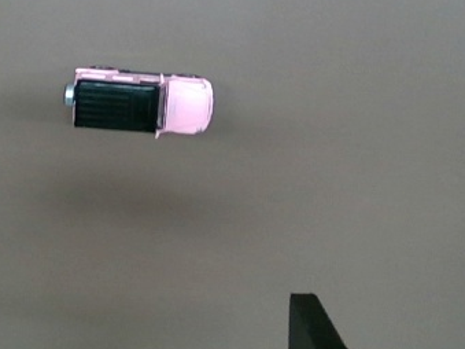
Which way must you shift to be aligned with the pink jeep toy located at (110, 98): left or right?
left
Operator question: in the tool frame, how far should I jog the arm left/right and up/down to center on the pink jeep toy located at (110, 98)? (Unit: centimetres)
3.9 to the left, 3.9 up
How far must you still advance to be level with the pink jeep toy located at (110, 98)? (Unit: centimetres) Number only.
29.6
